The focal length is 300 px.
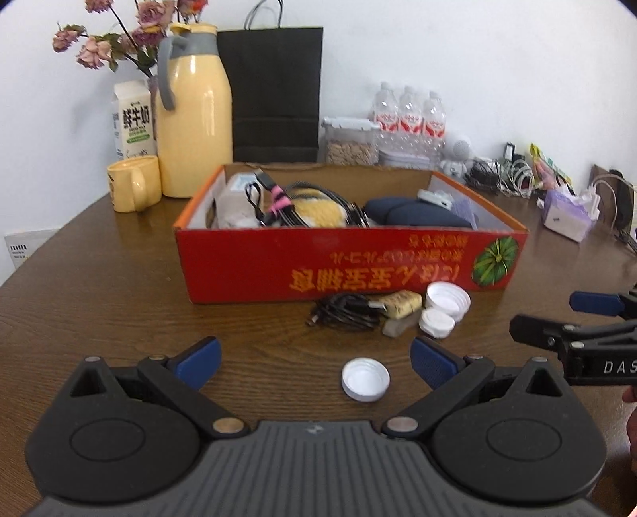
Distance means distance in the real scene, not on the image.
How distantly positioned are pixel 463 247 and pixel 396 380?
0.13 meters

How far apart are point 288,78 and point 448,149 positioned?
0.43 metres

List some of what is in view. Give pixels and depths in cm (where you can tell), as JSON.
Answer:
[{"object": "black cable", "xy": [342, 312]}, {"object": "cork", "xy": [402, 303], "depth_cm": 23.3}, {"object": "red cardboard box", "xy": [350, 271], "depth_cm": 24.0}, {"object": "large white cap", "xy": [448, 296], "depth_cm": 24.8}, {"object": "yellow thermos", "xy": [195, 115], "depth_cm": 40.9}, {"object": "smaller cap", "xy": [437, 323], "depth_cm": 21.8}]

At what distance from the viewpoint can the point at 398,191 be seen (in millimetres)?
450

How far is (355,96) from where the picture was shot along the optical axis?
634 millimetres

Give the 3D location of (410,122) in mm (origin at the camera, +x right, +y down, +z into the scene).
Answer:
(224, -342, 629)

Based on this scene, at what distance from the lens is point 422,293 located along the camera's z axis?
0.875 feet

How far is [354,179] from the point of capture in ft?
1.42

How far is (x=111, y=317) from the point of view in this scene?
218 mm

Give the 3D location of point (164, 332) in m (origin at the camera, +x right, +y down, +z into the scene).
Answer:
(-0.121, 0.053, 0.211)

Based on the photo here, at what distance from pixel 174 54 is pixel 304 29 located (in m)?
0.26

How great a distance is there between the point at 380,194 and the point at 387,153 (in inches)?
8.12

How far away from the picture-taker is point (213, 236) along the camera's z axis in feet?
0.68

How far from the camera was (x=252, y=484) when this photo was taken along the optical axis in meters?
0.04

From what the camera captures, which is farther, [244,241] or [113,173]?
[113,173]

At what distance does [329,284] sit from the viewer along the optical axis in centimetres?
24.4

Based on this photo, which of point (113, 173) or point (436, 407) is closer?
point (436, 407)

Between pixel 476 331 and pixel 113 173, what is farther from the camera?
pixel 113 173
